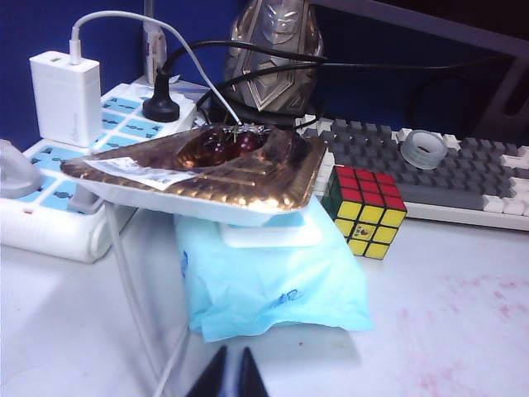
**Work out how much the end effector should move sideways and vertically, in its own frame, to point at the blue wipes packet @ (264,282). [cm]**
right: 0.4 centimetres; down: 7.5 centimetres

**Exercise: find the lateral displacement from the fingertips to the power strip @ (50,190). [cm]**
left: 15.5 centimetres

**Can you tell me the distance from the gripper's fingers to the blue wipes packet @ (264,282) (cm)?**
13.3 centimetres

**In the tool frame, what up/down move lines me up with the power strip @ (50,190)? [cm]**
down: 4.9 centimetres

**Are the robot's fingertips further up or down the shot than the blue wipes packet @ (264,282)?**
down

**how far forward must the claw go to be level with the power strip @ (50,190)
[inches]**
7.1 inches

